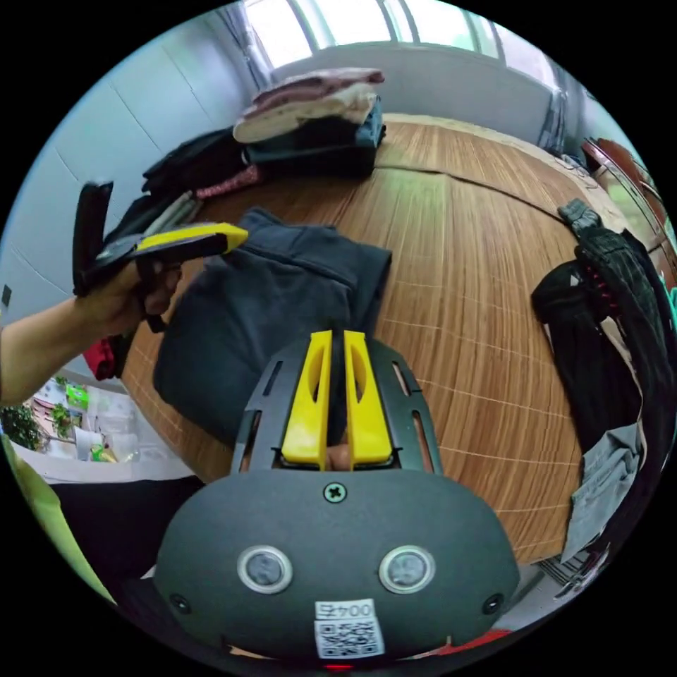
**How far away from the viewer does the spot at pixel (424, 269) sit, in centimetres?**
27.9

**Are the camera and the spot at pixel (431, 273) separated by more than 60 centimetres? Return a boolean.**
False

**How far away does the spot at pixel (424, 180) sit from the point where this was shot, in centimetres?**
35.3

**What's the depth of the spot at pixel (484, 293) in this frame, in centimetres?**
24.8

**Nearer to camera: the spot at pixel (496, 476), or the spot at pixel (508, 324)?**
spot at pixel (496, 476)

**Depth reading at the spot at pixel (460, 343), in centimetres?**
23.2

